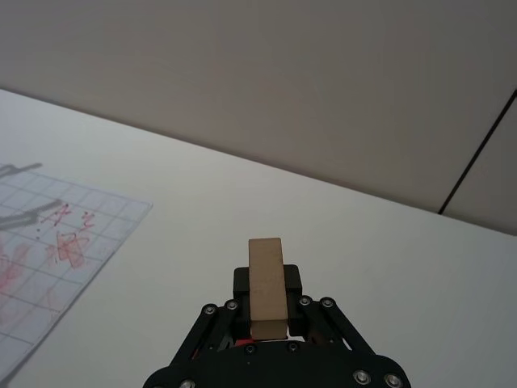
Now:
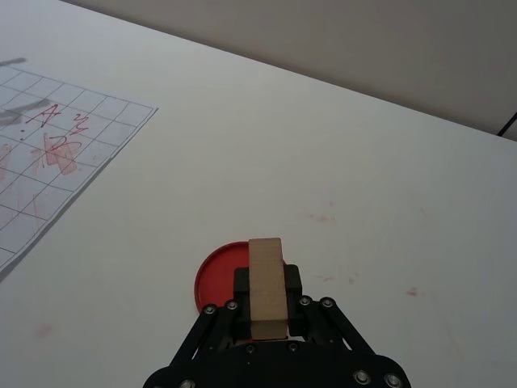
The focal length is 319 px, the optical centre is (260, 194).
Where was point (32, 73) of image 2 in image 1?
[47, 177]
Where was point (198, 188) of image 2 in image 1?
[188, 276]
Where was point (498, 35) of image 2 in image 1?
[422, 140]
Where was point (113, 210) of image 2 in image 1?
[117, 299]
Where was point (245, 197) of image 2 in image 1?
[229, 281]
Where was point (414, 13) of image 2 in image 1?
[357, 124]
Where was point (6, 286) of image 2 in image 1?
[24, 376]
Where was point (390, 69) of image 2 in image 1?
[345, 162]
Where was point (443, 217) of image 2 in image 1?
[394, 289]
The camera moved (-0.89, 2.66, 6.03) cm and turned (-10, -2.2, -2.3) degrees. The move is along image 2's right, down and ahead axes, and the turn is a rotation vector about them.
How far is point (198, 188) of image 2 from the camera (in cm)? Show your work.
In image 1: (188, 276)
Lens distortion: small
Corrected for the turn = (188, 276) rotated by (10, 2.2, 2.3) degrees = (201, 216)
Shift in y = 216 − 188 = 28 px
Pixels from centre = 216 − 194 = 22 px
Depth = (focal length × move down − pixels from centre × move ahead) ÷ shift = (319 × 2.66 − 22 × 6.03) ÷ 28 = (848.54 − 132.66) ÷ 28 = 715.88 ÷ 28 = 25.6 cm
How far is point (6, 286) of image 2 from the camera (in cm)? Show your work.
In image 1: (24, 376)
Lens distortion: small
Corrected for the turn = (24, 376) rotated by (10, 2.2, 2.3) degrees = (54, 297)
Shift in x = 54 − 6 = 48 px
Pixels from centre = 54 − 260 = -206 px
Depth = (focal length × move right − pixels from centre × move ahead) ÷ shift = (319 × (-0.89) − (-206) × 6.03) ÷ 48 = (-283.91 − (-1242.18)) ÷ 48 = 958.27 ÷ 48 = 20.0 cm
